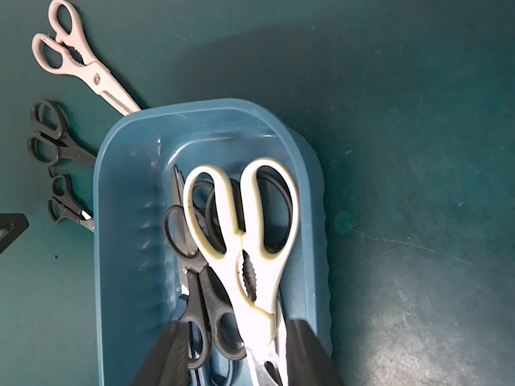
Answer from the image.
Camera view: the blue storage box seen at [244, 137] left or right of the gripper?

right

Camera view: the pink scissors seen at [91, 70] left or right of the gripper?

left

What is the forward (approach-axis) distance from the jaw tips to the pink scissors seen at [91, 70]? Give it in inches.

~11.0 inches

What is the projected distance from the fingertips to the blue storage box seen at [244, 137] along the approach direction? Give it in inches.

~7.0 inches

